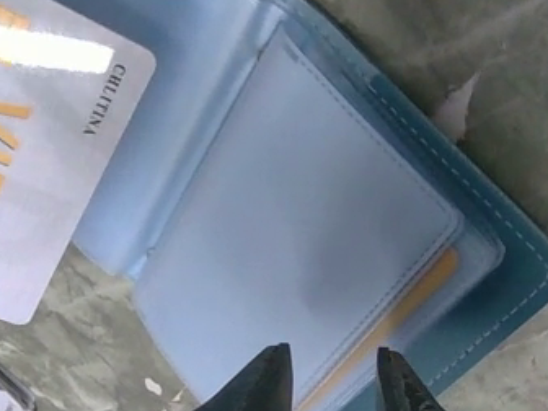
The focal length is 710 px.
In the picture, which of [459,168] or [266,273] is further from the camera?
[266,273]

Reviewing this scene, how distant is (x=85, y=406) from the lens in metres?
0.265

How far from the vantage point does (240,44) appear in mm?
160

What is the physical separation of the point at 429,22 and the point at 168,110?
0.216 feet

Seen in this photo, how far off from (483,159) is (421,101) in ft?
0.059

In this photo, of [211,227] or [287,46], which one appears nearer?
[287,46]

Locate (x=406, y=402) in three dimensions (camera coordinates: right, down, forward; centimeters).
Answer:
(2.1, 3.0, 10.5)

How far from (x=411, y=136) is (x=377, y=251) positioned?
0.025 m

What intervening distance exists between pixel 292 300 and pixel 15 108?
2.80 inches

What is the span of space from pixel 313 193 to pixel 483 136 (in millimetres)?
38

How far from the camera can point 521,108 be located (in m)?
0.140

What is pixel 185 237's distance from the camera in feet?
0.609

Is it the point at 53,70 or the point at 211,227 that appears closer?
the point at 53,70

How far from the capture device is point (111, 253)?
0.684ft

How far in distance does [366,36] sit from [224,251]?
62 mm

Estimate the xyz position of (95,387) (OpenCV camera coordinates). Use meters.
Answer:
(-0.063, 0.066, 0.256)

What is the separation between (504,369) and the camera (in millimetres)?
163

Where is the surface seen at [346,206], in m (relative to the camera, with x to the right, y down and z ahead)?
(0.016, 0.000, 0.150)

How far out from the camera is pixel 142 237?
200 mm

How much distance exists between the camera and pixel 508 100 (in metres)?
0.140

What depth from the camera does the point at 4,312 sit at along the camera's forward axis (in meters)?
0.184
